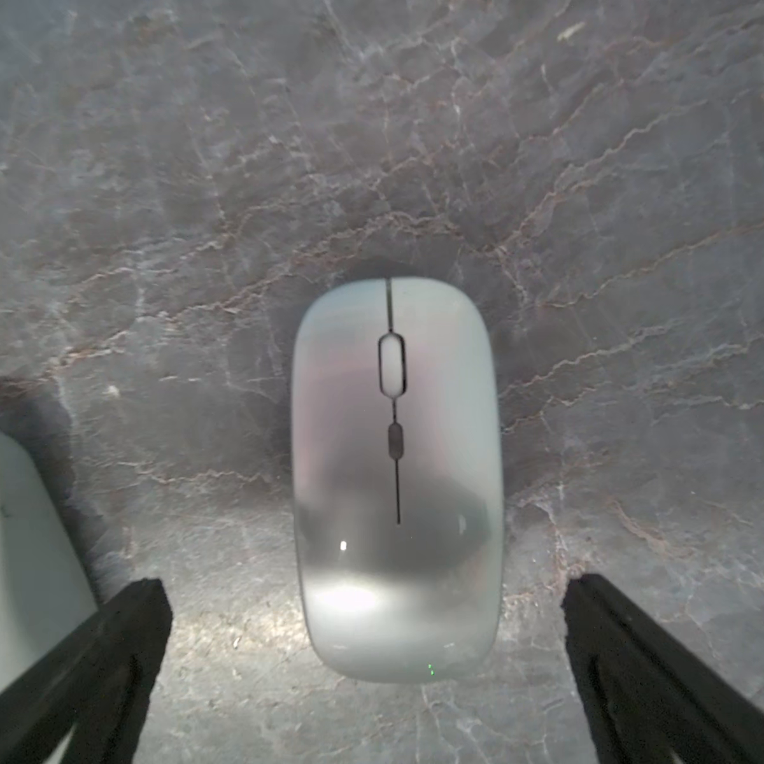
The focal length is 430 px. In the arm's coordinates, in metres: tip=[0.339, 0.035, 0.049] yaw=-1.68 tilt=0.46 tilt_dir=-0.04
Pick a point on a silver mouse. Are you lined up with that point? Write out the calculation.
Silver mouse: at (395, 477)
Going straight down, the gripper lands at: (371, 569)
Error right in the picture: about 0.006 m
Error up in the picture: about 0.025 m
Picture right, in the arm's axes = (cos(yaw), sin(yaw)) = (cos(-1.68), sin(-1.68)) = (-0.109, -0.994)
Picture up, in the arm's axes = (-sin(yaw), cos(yaw)) = (0.994, -0.109)
Move = error right * picture right + error up * picture up = 0.006 * (-0.109, -0.994) + 0.025 * (0.994, -0.109) = (0.024, -0.009) m
New position = tip + move = (0.339, 0.035) + (0.024, -0.009) = (0.363, 0.026) m
Distance to move = sqrt(0.024^2 + (-0.009)^2) = 0.026 m
Lined up (within 0.02 m)? 0.026 >= 0.02, so no
